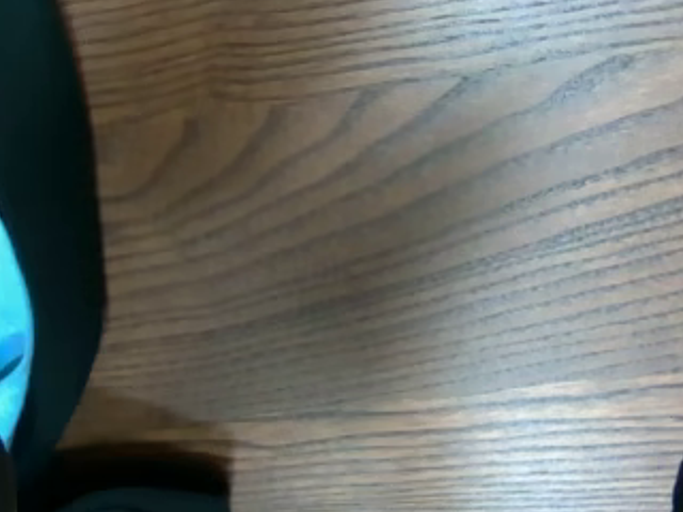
Work out how far point (x=541, y=404) is from the camera's viewpoint.
=> Around 26.7 cm
Say which is nearer to the lens: point (x=487, y=39) or point (x=521, y=457).
=> Point (x=487, y=39)
Depth of point (x=90, y=163) from the viewer?
=> Around 24.4 cm
Distance from point (x=90, y=163) to point (x=487, y=39)?
=> Around 14.3 cm
